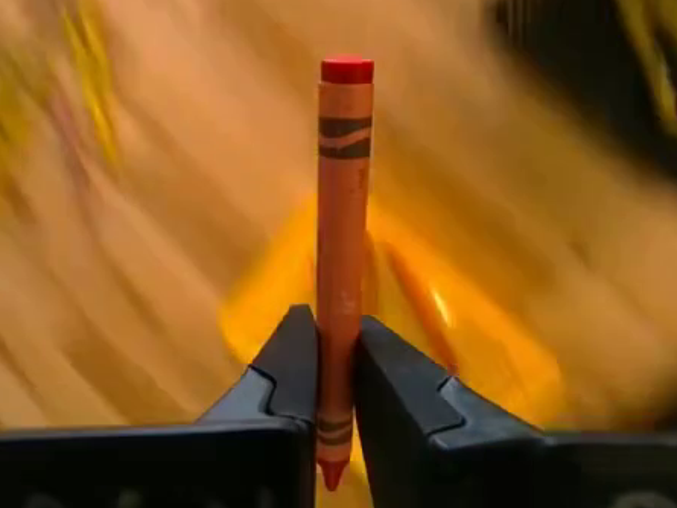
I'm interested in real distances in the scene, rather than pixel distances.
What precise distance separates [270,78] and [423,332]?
0.624ft

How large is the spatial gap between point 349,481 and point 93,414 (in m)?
0.20

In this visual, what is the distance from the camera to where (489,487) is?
4.6 cm

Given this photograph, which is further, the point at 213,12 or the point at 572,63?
the point at 213,12

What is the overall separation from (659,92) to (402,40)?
0.472 ft

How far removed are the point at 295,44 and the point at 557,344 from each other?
0.25 meters

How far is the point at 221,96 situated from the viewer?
12.77 inches

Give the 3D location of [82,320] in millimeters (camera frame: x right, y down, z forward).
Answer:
(-195, 50, 362)

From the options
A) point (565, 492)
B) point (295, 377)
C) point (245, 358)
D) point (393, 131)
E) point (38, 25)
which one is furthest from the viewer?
point (38, 25)

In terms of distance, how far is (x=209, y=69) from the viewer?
323 millimetres

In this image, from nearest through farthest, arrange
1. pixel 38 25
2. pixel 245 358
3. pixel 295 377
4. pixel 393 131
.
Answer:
pixel 295 377 → pixel 245 358 → pixel 393 131 → pixel 38 25

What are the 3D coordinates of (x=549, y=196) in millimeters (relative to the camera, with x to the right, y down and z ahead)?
(123, -34, 301)

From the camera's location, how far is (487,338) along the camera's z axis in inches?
12.31

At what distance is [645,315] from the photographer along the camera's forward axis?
0.30 metres

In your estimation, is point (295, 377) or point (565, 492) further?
point (295, 377)

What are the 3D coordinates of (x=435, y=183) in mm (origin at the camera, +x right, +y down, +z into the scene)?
(59, -44, 310)

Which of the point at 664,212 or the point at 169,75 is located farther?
the point at 169,75

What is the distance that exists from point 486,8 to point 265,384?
291 millimetres

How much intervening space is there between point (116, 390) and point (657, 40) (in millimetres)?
414

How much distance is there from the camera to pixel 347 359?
0.307ft

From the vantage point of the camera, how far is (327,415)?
93 millimetres

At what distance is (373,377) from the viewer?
8.1cm

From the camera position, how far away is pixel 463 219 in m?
0.31
